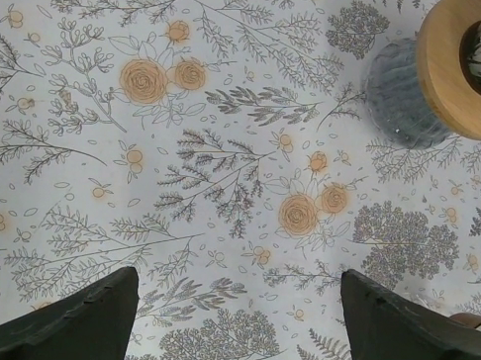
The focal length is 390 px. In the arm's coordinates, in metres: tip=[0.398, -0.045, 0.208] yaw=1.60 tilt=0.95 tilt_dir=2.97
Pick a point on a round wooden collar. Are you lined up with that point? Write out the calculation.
Round wooden collar: pixel (474, 116)
Going straight down, the gripper lands at: (178, 262)
Error right in the image ≈ 0.206 m
Error up in the image ≈ 0.114 m
Image right, in the arm's axes = (cos(yaw), sin(yaw)) = (cos(1.60), sin(1.60)) = (-0.029, 1.000)
Image up, in the arm's axes = (-sin(yaw), cos(yaw)) = (-1.000, -0.029)
Move = error right * image right + error up * image up = 0.206 * (-0.029, 1.000) + 0.114 * (-1.000, -0.029) = (-0.120, 0.203) m
Goal = tip + move = (0.398, -0.045) + (-0.120, 0.203) = (0.278, 0.158) m
Length of the move = sqrt((-0.120)^2 + 0.203^2) = 0.236 m
Lined up (within 0.02 m)? 0.236 >= 0.02, so no
